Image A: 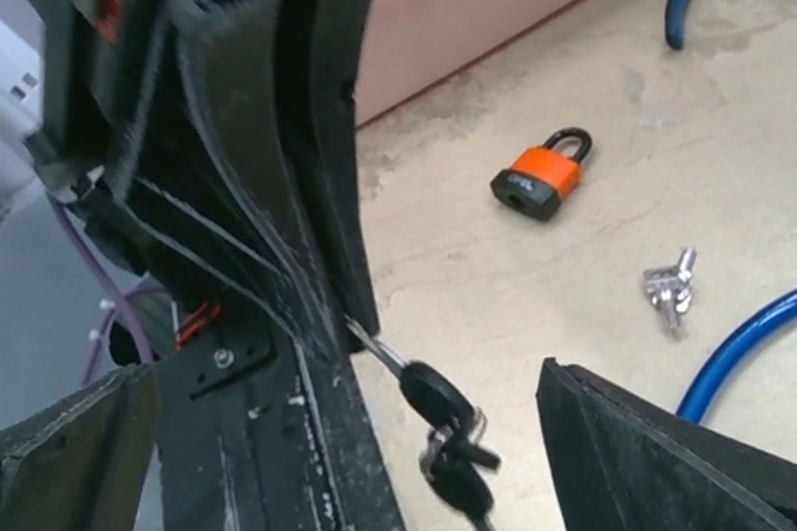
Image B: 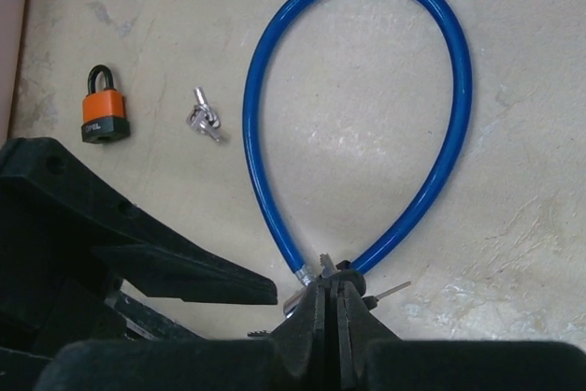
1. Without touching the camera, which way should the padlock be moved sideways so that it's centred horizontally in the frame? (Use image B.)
right
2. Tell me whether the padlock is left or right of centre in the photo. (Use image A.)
right
